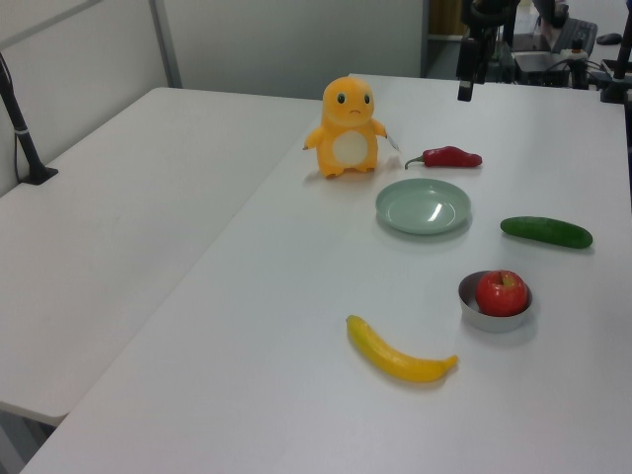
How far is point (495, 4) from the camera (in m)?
0.915
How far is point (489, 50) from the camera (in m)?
1.007
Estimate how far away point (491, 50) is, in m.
1.005
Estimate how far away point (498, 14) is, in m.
0.926
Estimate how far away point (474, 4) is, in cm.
92.3
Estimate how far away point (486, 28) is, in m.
0.935
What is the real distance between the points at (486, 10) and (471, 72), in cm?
9.3
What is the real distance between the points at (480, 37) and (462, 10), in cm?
5.1
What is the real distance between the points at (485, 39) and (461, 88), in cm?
8.5
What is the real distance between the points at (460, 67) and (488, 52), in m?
0.101
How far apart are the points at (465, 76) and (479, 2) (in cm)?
11.1
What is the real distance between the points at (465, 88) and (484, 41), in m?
0.077
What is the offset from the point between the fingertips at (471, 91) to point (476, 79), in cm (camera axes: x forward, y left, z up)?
3.0, -1.6, 2.8
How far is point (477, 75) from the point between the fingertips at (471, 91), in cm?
4.5
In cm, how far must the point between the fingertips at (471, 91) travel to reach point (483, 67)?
5.2
